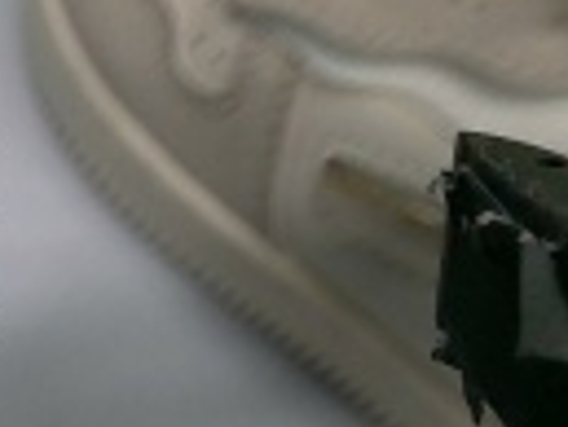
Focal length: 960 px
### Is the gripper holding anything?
Nothing that can be seen.

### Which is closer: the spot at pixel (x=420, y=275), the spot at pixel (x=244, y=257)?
the spot at pixel (x=420, y=275)

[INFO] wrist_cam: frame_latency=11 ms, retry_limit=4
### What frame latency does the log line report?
11 ms

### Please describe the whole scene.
A beige shoe with a ridged sole edge fills most of the view, slightly blurred, on a plain pale grey surface. A dark, ragged-edged gripper finger comes in from the right, in front of the shoe.

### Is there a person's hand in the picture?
No, none is visible.

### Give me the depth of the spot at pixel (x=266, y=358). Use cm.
15.9cm

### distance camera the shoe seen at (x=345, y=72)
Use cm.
12.5cm

